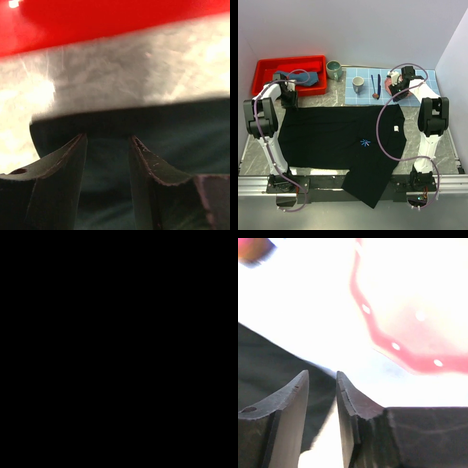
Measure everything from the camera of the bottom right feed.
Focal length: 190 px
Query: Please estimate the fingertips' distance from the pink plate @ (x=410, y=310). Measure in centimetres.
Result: 9.4
